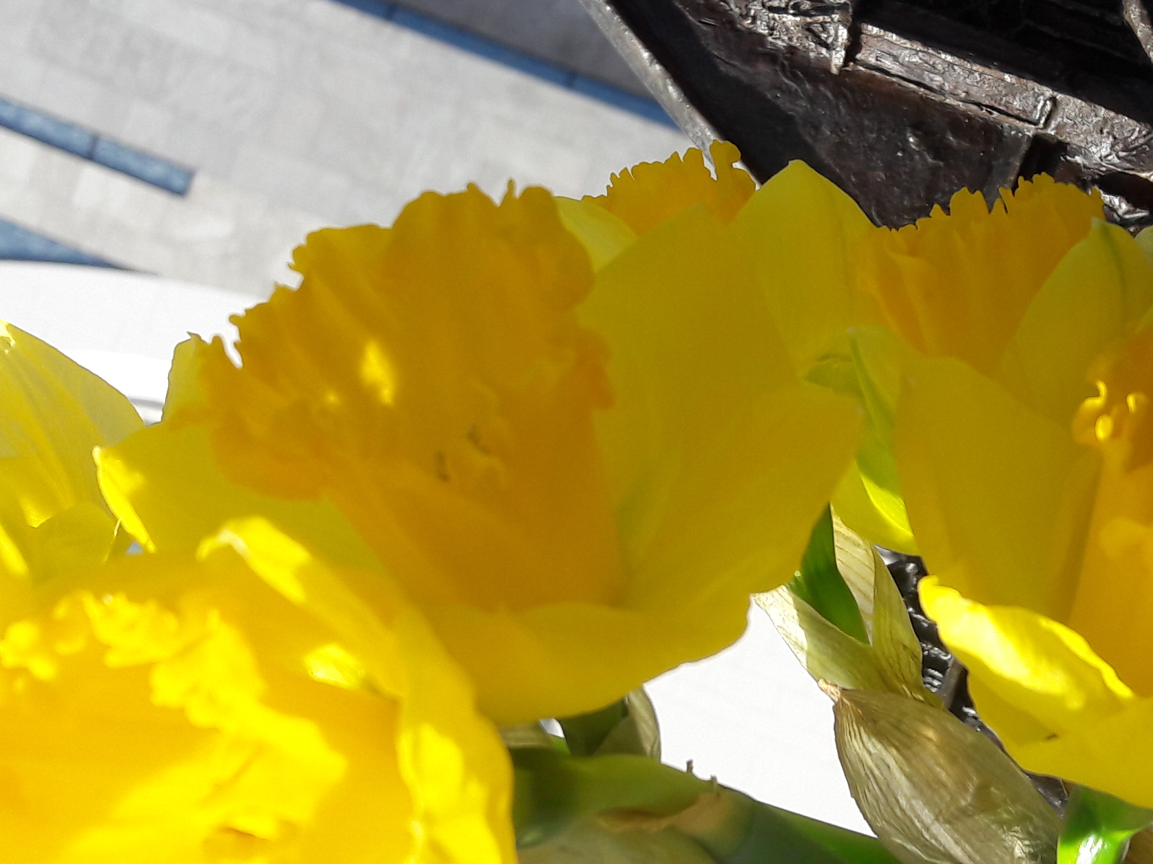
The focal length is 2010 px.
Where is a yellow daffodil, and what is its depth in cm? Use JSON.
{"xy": [517, 435], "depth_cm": 18.5}
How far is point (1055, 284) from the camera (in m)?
0.224
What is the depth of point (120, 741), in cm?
16.8
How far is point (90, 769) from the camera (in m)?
0.167
